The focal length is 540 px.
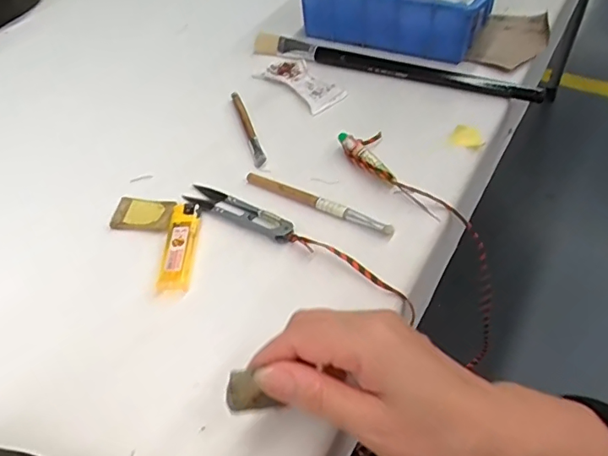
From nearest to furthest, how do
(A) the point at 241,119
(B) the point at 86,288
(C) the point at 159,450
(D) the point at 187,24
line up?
1. (C) the point at 159,450
2. (B) the point at 86,288
3. (A) the point at 241,119
4. (D) the point at 187,24

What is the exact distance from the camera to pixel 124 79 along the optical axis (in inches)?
23.63

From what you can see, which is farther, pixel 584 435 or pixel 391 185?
pixel 391 185

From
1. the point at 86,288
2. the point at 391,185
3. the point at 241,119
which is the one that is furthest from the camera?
the point at 241,119

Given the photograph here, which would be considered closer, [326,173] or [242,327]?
[242,327]

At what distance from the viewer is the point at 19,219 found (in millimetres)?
445

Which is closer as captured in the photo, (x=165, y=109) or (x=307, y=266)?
(x=307, y=266)

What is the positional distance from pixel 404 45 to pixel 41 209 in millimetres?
383

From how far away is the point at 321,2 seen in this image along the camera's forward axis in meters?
0.58

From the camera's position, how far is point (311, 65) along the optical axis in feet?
1.85

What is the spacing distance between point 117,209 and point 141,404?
0.17 metres

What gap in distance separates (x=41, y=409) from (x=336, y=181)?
26.5cm

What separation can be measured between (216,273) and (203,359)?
6.7 centimetres

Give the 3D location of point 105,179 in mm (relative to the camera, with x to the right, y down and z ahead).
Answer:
(-173, -42, 468)

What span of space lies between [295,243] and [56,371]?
178 millimetres

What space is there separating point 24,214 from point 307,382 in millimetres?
315

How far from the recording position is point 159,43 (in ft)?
2.08

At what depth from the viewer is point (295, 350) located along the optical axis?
0.874 feet

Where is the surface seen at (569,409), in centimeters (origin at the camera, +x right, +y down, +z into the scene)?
(13.7, 9.3, 27.7)

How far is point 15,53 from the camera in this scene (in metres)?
0.63

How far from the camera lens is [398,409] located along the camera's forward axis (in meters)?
0.25

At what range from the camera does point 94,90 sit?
23.35 inches

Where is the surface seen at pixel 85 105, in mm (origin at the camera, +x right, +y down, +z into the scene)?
(-237, -133, 582)
